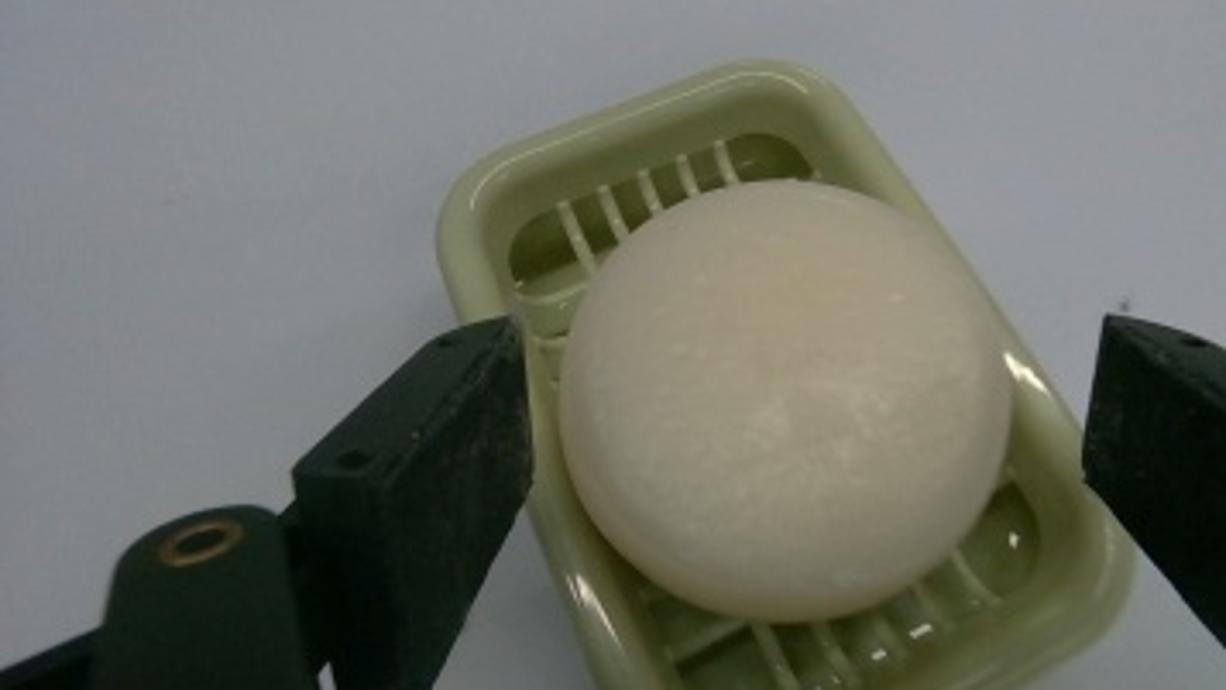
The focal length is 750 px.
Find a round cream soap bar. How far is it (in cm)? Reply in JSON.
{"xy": [784, 396], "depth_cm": 10.1}
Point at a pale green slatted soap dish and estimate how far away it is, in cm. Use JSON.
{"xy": [516, 197], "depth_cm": 14.3}
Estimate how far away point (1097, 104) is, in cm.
18.8
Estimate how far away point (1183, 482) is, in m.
0.079
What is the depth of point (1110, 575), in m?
0.111
